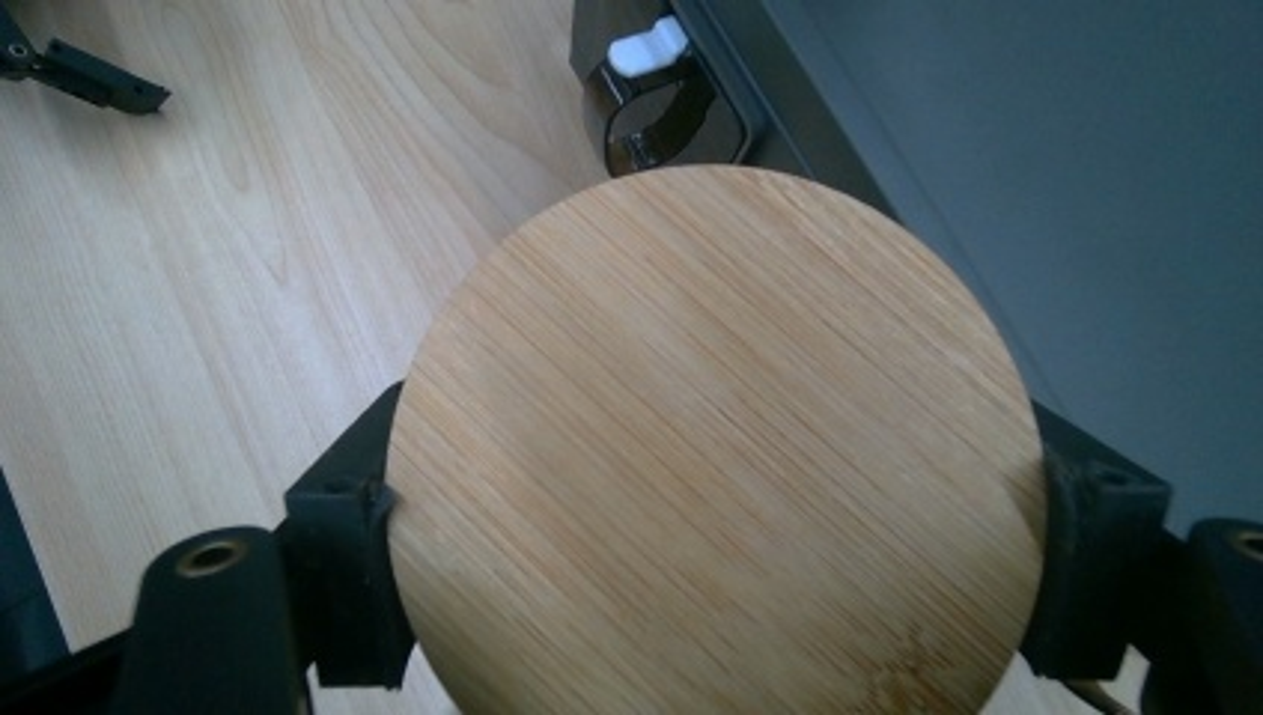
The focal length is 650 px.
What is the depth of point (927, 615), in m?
0.069
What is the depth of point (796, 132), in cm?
16.9
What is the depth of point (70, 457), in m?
0.258
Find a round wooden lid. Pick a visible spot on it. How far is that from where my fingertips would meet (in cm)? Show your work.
Where the fingertips would meet: at (681, 395), depth ~ 11.2 cm
Round wooden lid: at (716, 525), depth ~ 7.0 cm
Ahead = object depth - fingertip depth = 7.0 - 11.2 = -4.2 cm
Right of the fingertips ~ 0.0 cm
Down from the fingertips ~ 1.2 cm
Total distance = sqrt(ahead**2 + right**2 + down**2) = sqrt((-4.2)**2 + 0.0**2 + 1.2**2) = 4.4 cm
